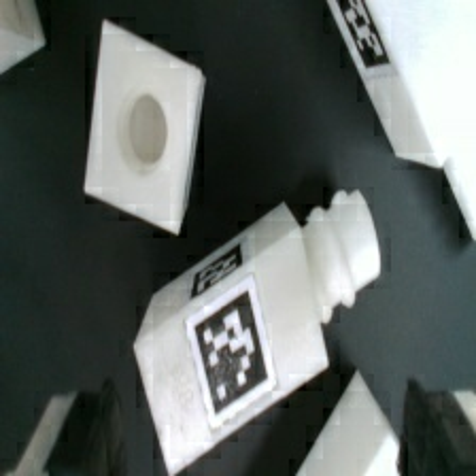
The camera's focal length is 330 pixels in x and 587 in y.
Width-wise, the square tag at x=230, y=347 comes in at 2.5 cm.
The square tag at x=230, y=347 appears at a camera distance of 11.6 cm.
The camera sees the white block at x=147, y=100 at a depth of 11.4 cm.
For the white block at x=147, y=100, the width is 3.2 cm.
